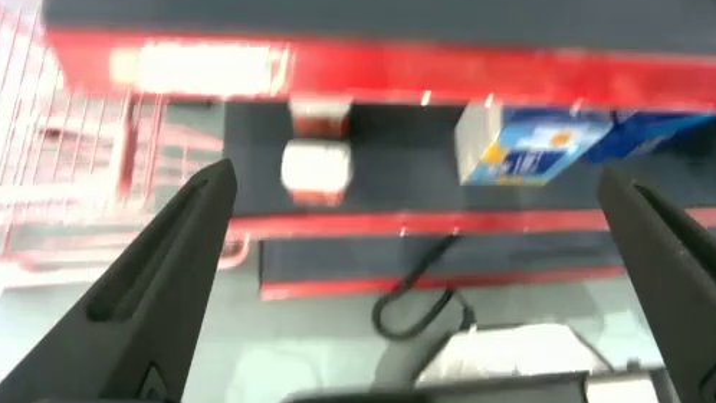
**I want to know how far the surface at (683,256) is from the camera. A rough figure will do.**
Somewhere near 9 centimeters.

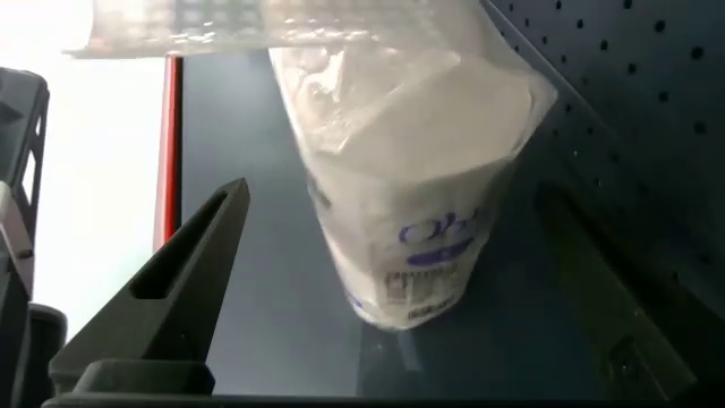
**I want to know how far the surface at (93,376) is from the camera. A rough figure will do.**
Somewhere near 6 centimeters.

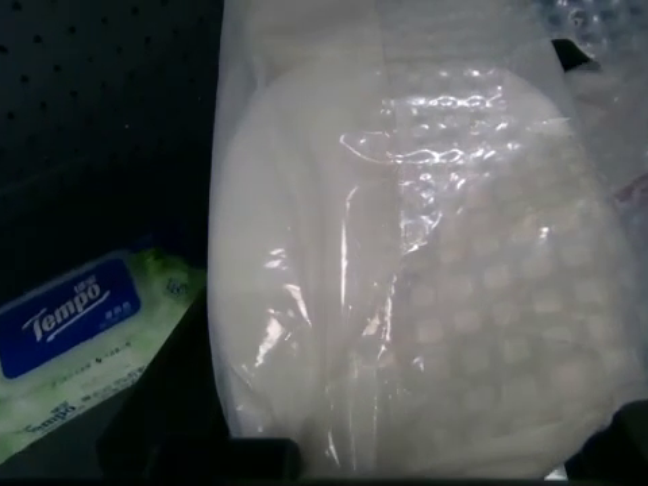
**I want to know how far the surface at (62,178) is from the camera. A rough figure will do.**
Somewhere near 34 centimeters.

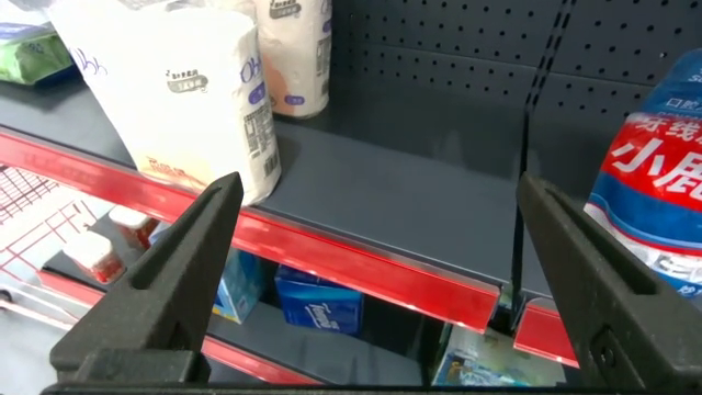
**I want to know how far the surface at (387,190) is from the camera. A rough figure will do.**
Somewhere near 35 centimeters.

